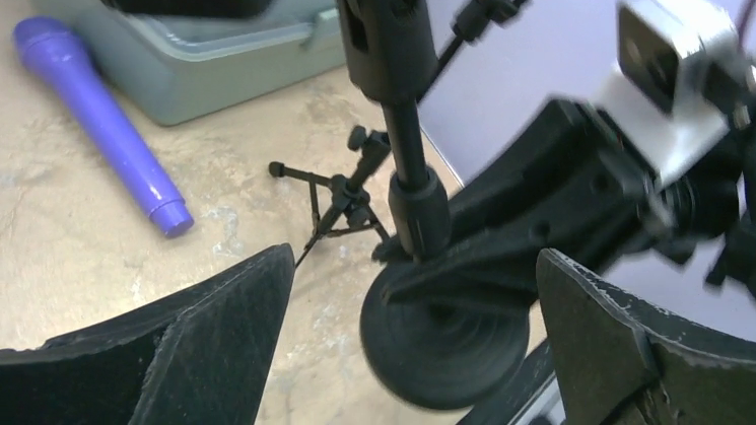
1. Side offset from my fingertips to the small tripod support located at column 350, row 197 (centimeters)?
My estimate is 7.0 cm to the left.
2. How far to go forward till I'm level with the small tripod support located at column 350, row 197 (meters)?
About 0.174 m.
